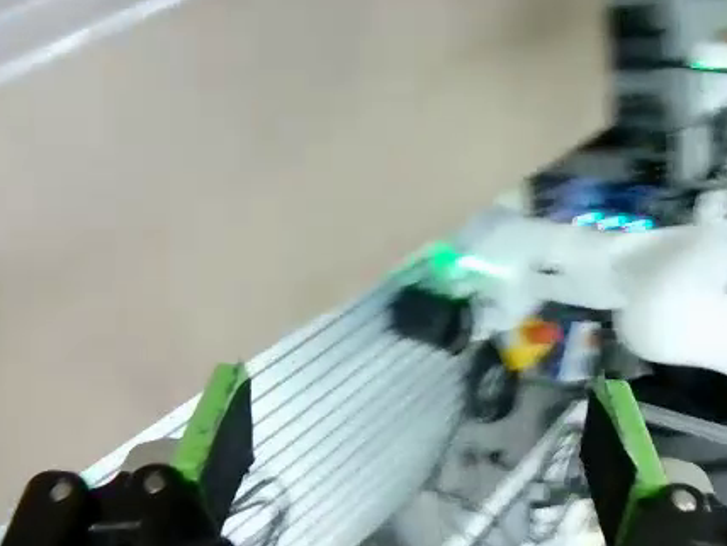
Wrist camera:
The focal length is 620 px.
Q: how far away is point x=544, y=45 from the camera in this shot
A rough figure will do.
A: approx. 31 inches
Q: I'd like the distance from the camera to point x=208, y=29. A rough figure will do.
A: approx. 18 inches
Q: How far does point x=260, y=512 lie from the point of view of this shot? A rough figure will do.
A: approx. 30 inches
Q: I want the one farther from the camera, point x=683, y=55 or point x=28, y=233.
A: point x=683, y=55
